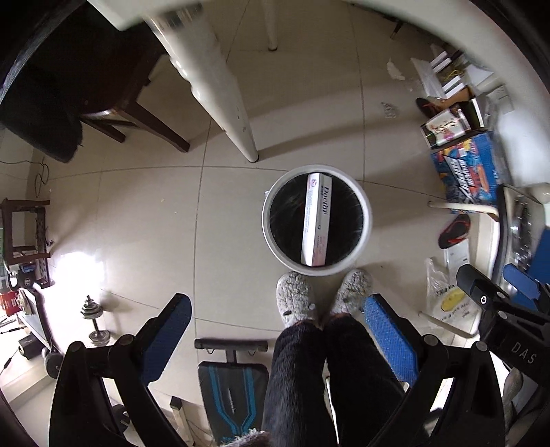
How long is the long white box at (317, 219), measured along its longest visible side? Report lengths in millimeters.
212

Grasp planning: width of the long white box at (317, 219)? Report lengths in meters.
0.059

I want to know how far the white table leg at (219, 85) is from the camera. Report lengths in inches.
9.8

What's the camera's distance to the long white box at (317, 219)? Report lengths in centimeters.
46.8

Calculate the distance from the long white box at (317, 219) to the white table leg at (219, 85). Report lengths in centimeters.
33.9

